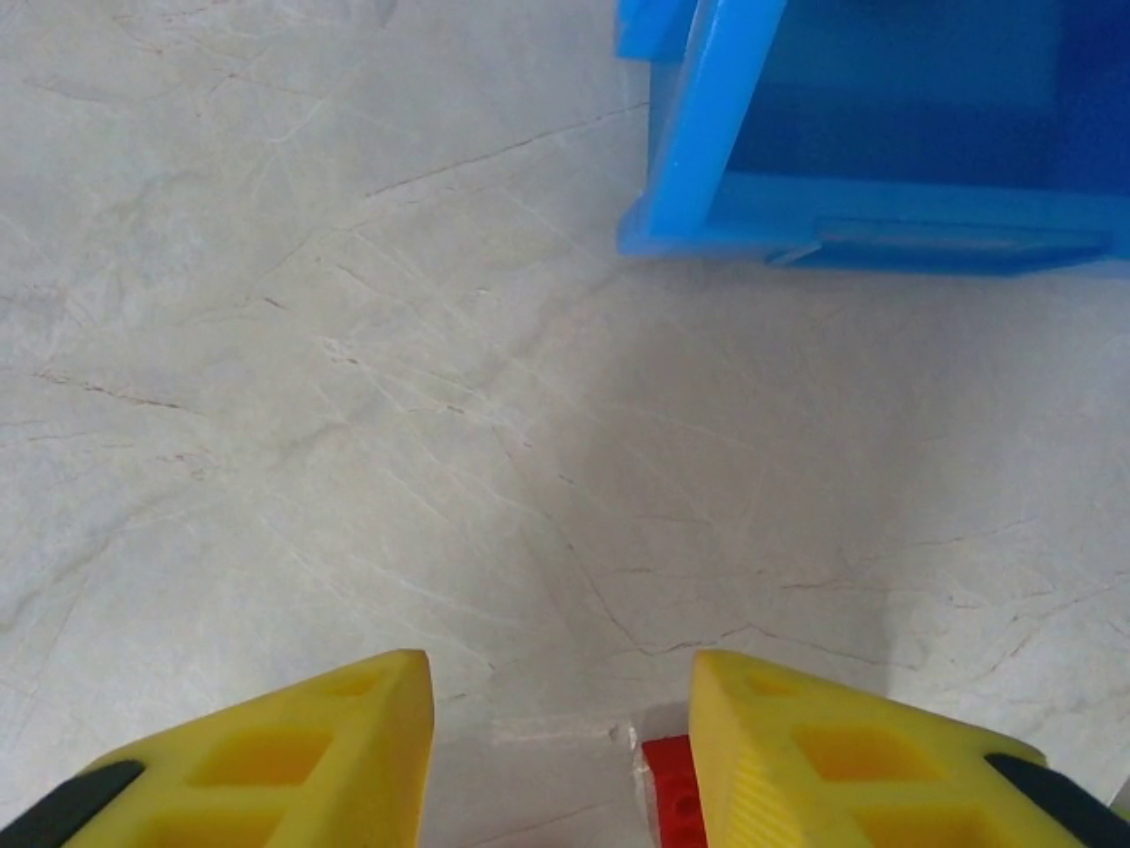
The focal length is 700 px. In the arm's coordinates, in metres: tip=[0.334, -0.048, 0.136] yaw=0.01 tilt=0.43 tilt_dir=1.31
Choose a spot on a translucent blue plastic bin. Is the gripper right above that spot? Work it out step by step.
Translucent blue plastic bin: pixel (947, 136)
Spot straight below the gripper: (511, 528)
Error right in the image ≈ 0.134 m
Error up in the image ≈ 0.117 m
Image right, in the arm's axes = (cos(yaw), sin(yaw)) = (cos(0.01), sin(0.01)) = (1.000, 0.010)
Image up, in the arm's axes = (-sin(yaw), cos(yaw)) = (-0.010, 1.000)
Move = error right * image right + error up * image up = 0.134 * (1.000, 0.010) + 0.117 * (-0.010, 1.000) = (0.133, 0.118) m
New position = tip + move = (0.334, -0.048) + (0.133, 0.118) = (0.467, 0.070) m
Distance to move = sqrt(0.133^2 + 0.118^2) = 0.178 m
Lined up (within 0.02 m)? 0.178 >= 0.02, so no
